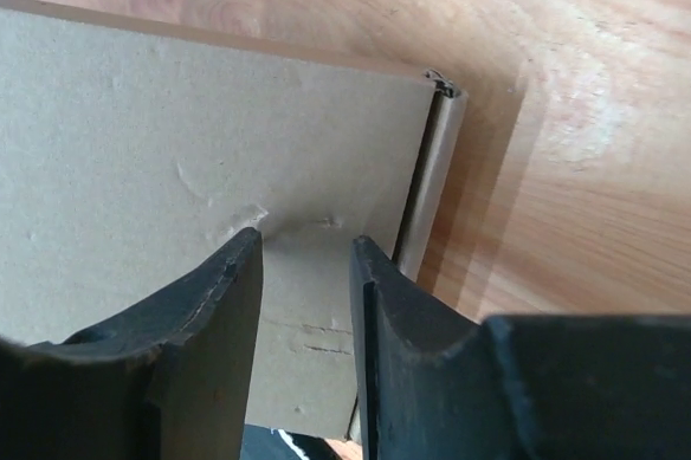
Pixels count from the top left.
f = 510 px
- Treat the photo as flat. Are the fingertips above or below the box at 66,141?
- Below.
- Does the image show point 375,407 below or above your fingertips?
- Below.
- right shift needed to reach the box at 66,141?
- No.
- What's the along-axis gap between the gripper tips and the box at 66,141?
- Approximately 2.0cm.
